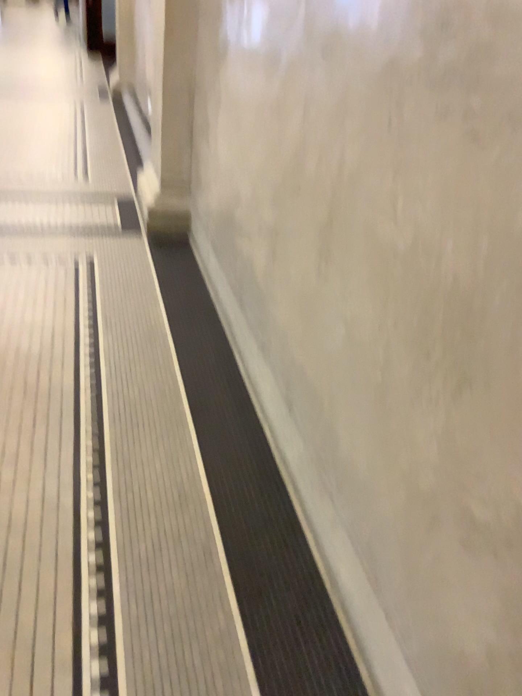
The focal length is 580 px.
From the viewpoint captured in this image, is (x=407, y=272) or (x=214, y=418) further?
(x=214, y=418)

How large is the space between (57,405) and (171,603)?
950 millimetres

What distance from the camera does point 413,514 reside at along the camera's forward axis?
1.18 meters

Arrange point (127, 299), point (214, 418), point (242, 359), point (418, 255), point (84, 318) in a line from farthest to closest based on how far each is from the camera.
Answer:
1. point (127, 299)
2. point (84, 318)
3. point (242, 359)
4. point (214, 418)
5. point (418, 255)

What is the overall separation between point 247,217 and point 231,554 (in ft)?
4.19

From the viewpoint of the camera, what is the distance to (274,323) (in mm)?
2018

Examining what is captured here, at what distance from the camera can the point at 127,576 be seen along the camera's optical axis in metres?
1.60

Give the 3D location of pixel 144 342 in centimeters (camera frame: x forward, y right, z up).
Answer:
(262, -54, 2)

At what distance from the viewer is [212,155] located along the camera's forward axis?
290 cm

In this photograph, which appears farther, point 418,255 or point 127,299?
point 127,299

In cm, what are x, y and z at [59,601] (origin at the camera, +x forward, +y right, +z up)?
(151, -53, -67)

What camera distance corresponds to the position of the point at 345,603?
5.03 ft

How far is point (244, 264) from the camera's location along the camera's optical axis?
2.36 meters

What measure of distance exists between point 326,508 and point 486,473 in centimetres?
76

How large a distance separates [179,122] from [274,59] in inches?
66.6

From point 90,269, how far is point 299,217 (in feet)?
5.98

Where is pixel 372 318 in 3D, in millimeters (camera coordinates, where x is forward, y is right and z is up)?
(1321, 253, 64)

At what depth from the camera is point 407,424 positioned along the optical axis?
46.8 inches

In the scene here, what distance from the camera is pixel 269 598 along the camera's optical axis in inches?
62.7

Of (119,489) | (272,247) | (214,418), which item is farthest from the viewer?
(214,418)

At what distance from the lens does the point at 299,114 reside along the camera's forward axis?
5.61 feet

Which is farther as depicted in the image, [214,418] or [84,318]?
[84,318]

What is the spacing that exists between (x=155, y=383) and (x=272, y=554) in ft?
3.05
